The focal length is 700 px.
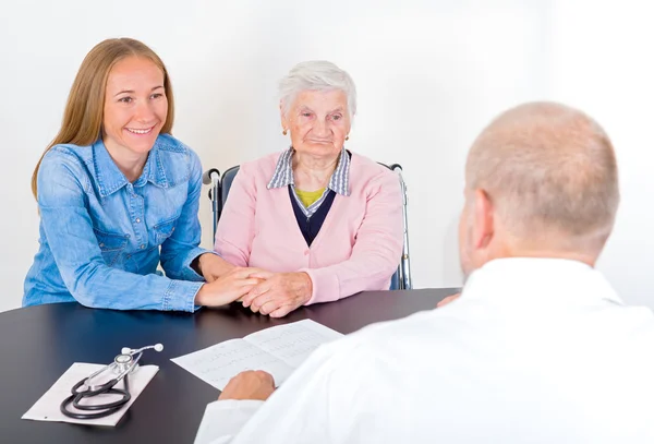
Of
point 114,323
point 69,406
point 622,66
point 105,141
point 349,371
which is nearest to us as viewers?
point 349,371

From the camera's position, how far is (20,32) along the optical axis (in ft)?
10.5

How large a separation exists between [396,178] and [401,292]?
55 centimetres

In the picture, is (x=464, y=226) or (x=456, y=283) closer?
(x=464, y=226)

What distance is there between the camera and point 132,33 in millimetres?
3221

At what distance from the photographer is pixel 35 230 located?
3.42 metres

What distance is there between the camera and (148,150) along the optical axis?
80.3 inches

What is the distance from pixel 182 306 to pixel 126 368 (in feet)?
1.28

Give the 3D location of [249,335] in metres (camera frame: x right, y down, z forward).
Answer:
(-0.18, 0.26, 1.61)

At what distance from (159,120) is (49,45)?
1.46m

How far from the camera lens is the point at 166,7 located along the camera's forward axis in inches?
126

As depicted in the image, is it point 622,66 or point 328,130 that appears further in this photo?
point 622,66

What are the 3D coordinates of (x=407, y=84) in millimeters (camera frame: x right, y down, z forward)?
(371, -636, 3266)

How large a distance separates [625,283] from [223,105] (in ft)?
6.82

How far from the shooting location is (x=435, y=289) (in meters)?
1.95

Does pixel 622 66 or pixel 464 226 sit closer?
pixel 464 226

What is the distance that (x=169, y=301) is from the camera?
68.9 inches

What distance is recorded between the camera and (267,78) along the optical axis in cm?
327

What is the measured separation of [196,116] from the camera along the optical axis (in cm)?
331

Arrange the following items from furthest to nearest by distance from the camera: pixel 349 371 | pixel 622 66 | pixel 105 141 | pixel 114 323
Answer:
pixel 622 66
pixel 105 141
pixel 114 323
pixel 349 371

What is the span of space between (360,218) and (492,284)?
1.40 m

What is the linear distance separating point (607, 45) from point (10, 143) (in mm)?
2763

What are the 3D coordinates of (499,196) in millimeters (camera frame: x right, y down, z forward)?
(214, -31, 872)
